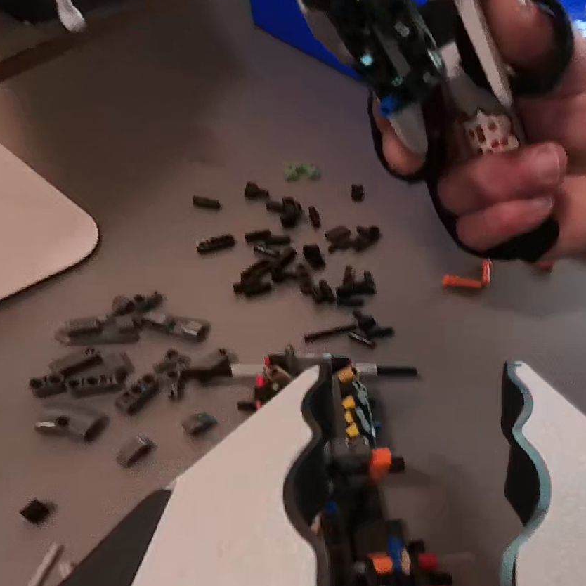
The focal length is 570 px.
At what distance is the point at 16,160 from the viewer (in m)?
0.430

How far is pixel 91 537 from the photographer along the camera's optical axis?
0.254 m

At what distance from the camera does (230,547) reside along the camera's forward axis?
79 mm

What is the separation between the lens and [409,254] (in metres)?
0.392

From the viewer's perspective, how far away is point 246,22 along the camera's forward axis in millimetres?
594

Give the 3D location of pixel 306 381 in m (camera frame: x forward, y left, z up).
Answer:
(0.124, -0.004, -0.020)

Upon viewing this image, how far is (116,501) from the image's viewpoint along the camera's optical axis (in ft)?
0.872

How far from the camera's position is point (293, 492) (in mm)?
91

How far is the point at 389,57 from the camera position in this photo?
209 mm

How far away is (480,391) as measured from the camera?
31.1cm

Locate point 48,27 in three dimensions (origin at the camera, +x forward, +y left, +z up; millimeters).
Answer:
(555, 176, 189)

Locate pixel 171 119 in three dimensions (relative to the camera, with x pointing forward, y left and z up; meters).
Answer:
(0.481, 0.079, 0.114)
